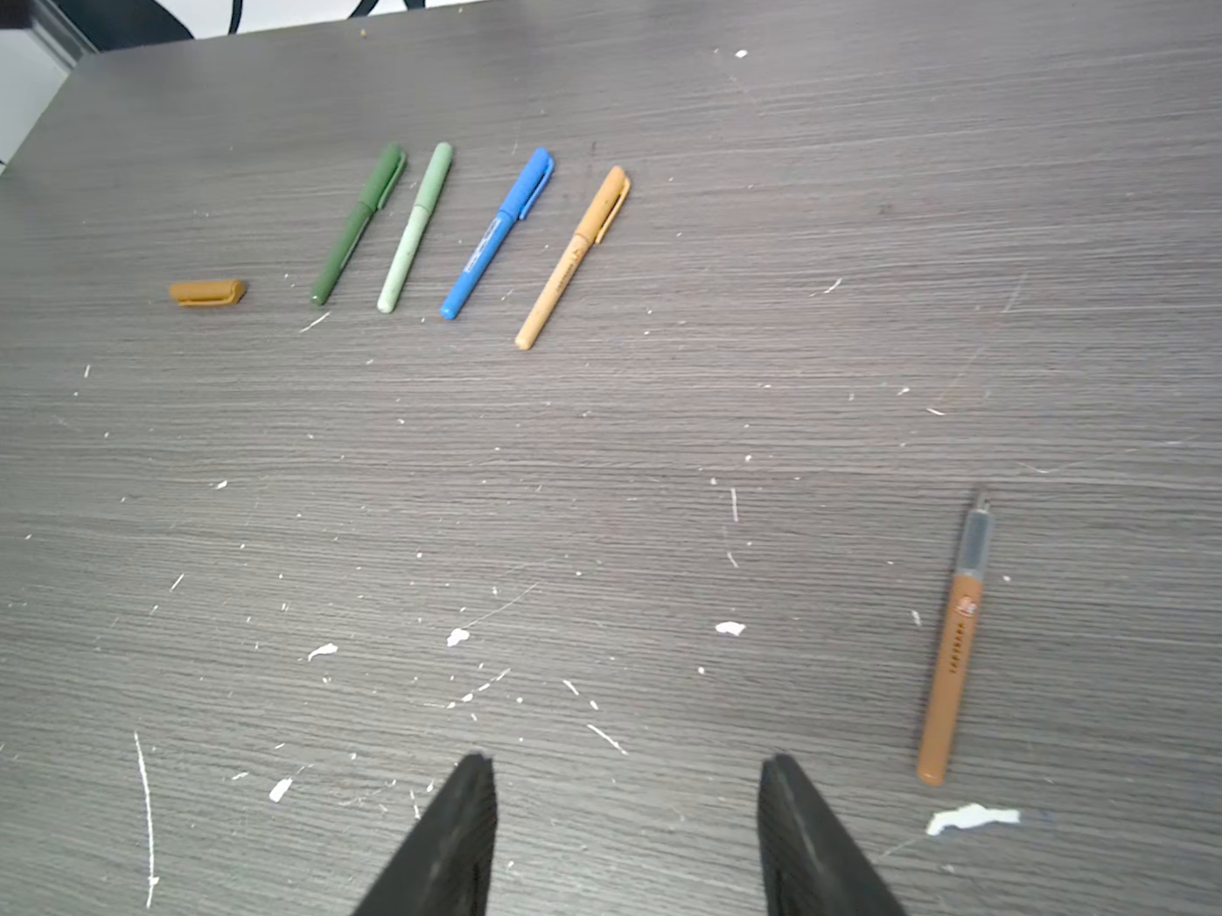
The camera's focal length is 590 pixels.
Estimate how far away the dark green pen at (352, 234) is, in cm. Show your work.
True size ≈ 13.4 cm
Endpoints: (314, 302), (401, 148)
Size in the image = √((401 − 314)² + (302 − 148)²) = 177 px
Depth = focal length × true size / size in the image = 590 × 13.4 / 177 = 44.7 cm
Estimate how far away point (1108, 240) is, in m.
0.317
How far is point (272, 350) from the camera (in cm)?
40.7
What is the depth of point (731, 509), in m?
0.298
